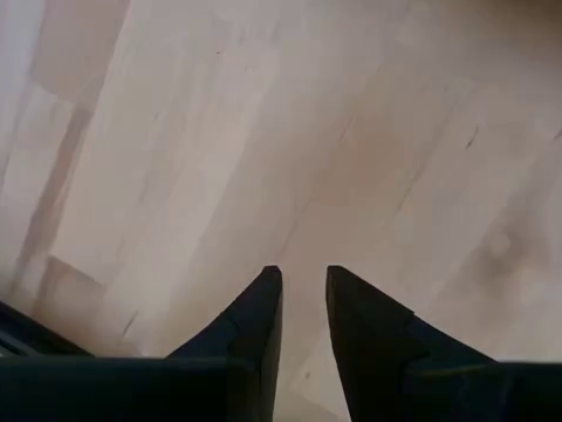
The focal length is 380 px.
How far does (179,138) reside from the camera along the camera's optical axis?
222mm

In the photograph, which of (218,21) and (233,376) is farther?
(218,21)

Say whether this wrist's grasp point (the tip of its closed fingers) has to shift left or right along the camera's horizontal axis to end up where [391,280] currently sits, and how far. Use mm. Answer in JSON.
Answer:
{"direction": "right", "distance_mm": 59}

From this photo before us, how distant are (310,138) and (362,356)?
0.500 ft

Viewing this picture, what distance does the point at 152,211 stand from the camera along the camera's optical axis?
236mm

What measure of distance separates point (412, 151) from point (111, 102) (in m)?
0.18

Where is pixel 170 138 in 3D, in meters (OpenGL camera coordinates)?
(-0.066, 0.043, -0.223)

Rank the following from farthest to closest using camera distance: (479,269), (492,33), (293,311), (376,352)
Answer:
(293,311) > (479,269) > (492,33) > (376,352)

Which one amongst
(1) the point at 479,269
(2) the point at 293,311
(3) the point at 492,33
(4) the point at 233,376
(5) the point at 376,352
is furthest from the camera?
(2) the point at 293,311

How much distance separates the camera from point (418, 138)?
8.02 inches

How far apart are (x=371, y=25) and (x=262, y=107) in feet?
0.23

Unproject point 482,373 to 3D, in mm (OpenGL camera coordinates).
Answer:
(21, -17, -41)

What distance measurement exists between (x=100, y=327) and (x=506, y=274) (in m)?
0.26

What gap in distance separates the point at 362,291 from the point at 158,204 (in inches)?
6.92

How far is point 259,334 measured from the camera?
0.215 ft

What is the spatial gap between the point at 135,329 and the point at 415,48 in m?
0.24

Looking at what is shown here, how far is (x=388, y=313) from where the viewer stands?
7.6 cm

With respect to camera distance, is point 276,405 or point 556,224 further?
point 276,405

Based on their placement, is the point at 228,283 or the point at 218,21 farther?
the point at 228,283

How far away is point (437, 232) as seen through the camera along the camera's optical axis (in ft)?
0.70

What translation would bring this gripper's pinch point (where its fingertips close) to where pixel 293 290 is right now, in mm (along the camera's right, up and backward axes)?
(2, -29, -125)

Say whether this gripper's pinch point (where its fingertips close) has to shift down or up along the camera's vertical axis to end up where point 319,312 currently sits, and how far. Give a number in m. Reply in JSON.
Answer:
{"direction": "down", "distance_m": 0.043}

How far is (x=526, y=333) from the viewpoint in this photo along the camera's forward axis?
0.22 metres

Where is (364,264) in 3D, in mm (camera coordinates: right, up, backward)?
(49, -31, -224)

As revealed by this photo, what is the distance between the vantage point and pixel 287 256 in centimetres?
23.0

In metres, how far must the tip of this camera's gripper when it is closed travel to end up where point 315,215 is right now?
0.11

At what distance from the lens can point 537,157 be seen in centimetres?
19.8
